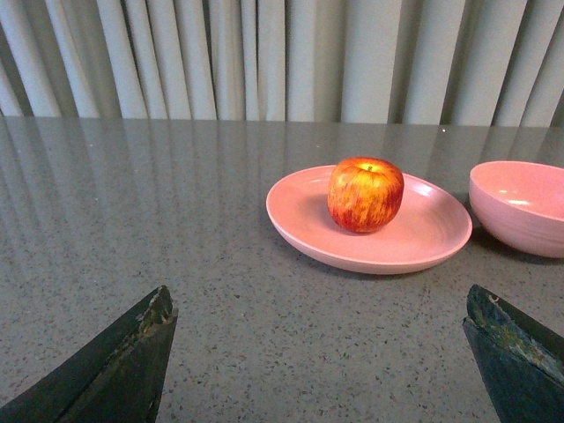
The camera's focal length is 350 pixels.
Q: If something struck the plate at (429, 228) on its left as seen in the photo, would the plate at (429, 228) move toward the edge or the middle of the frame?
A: The edge.
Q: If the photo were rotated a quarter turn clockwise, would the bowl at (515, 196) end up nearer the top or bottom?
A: Bottom.
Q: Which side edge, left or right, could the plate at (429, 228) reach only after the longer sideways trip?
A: Left.
